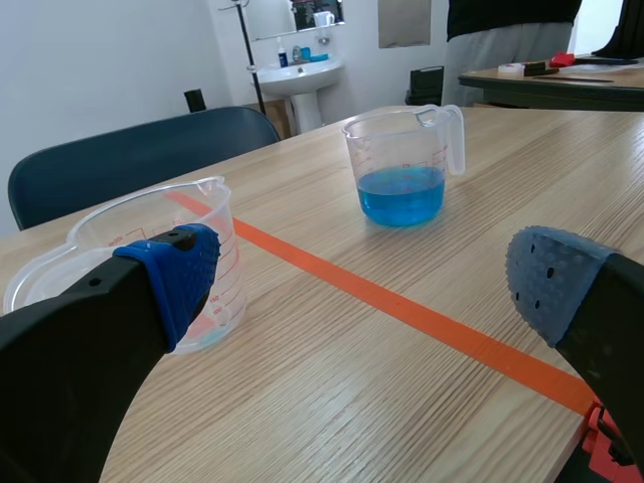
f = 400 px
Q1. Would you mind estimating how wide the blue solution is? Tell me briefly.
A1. About 7.4 cm, judging by the image.

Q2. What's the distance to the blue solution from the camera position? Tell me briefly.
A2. Somewhere near 33.0 cm.

